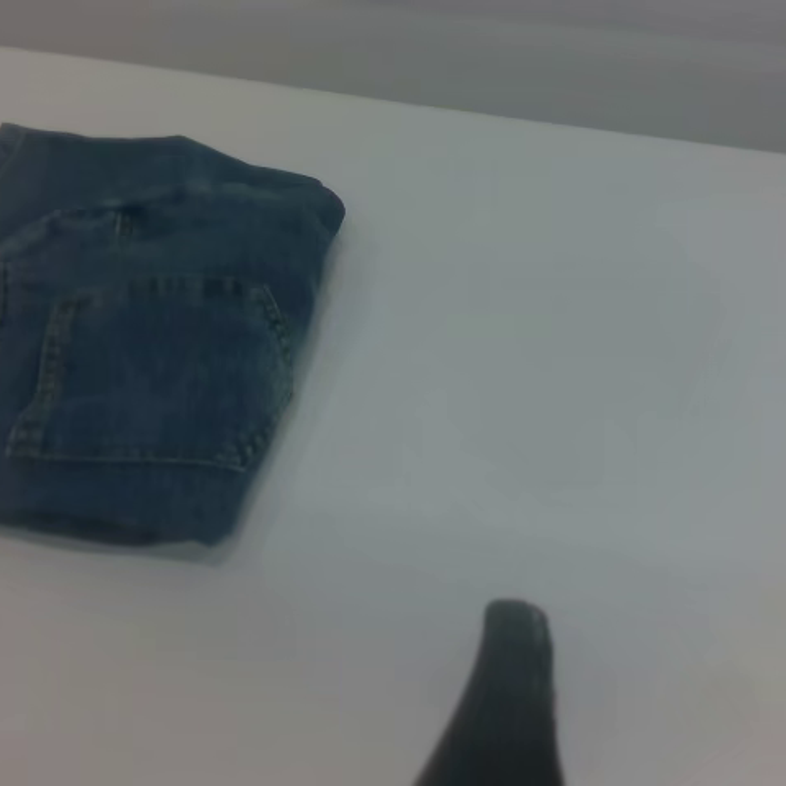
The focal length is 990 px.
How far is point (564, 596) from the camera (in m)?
0.478
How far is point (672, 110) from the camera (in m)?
0.786
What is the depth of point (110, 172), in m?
0.621
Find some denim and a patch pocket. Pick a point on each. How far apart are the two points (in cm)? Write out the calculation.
Denim: at (121, 287), depth ≈ 53.3 cm
Patch pocket: at (128, 364), depth ≈ 50.5 cm
Difference in the image plane ≈ 4.4 cm
Depth difference = 53.3 - 50.5 = 2.8 cm
Distance = sqrt(difference in the image plane^2 + depth difference^2) = sqrt(4.4^2 + 2.8^2) = 5.2 cm
